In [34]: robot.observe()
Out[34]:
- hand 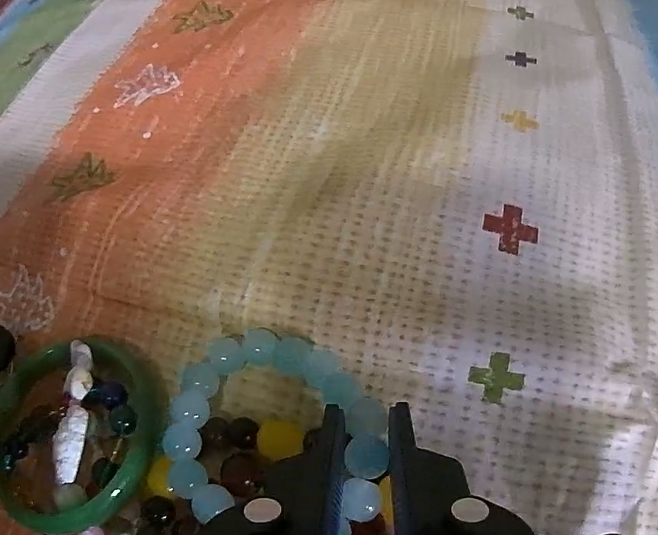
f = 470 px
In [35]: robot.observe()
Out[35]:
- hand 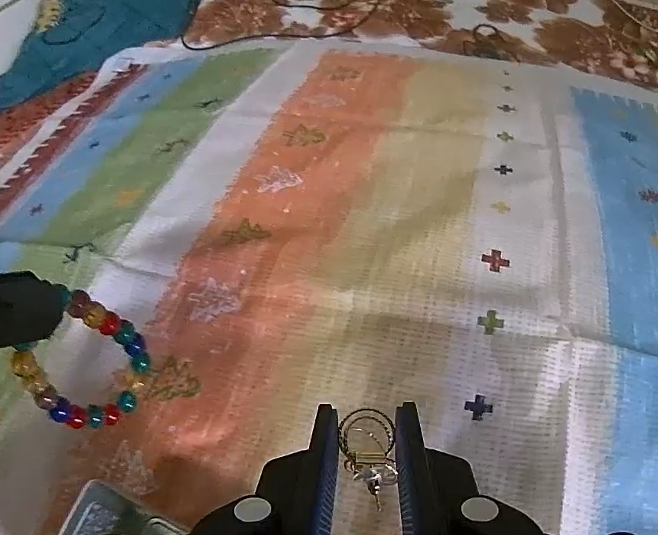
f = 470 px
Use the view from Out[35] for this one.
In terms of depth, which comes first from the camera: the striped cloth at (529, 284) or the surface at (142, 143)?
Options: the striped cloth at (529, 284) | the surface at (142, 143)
the striped cloth at (529, 284)
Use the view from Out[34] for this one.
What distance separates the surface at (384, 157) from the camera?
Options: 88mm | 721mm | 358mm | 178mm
178mm
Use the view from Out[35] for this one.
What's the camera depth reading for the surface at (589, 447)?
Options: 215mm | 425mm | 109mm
215mm
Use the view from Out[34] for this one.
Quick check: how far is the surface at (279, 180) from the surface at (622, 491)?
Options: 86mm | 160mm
160mm
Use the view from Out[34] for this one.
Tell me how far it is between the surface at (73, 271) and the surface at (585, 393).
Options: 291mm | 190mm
190mm
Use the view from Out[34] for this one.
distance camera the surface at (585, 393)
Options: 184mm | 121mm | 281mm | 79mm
121mm
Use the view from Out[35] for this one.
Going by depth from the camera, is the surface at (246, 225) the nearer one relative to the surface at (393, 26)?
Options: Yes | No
Yes
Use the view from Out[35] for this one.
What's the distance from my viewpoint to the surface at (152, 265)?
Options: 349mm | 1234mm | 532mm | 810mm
349mm
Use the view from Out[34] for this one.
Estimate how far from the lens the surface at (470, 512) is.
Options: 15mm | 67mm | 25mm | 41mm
67mm
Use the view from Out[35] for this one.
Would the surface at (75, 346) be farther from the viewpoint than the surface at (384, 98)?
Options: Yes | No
No
